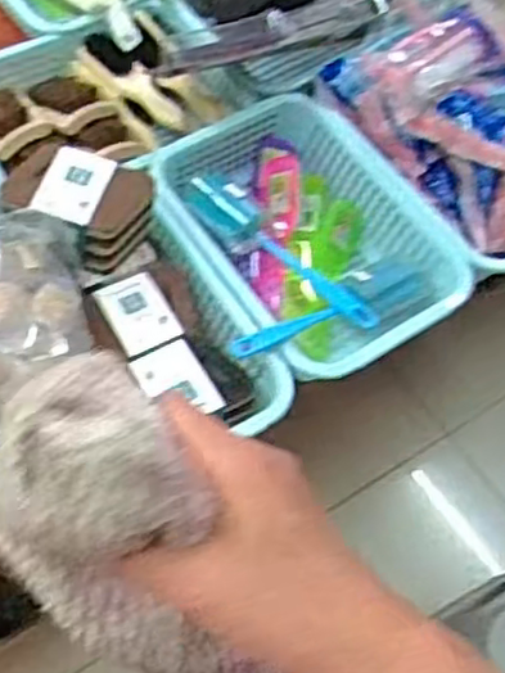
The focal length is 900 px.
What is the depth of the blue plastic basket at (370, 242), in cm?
98.0
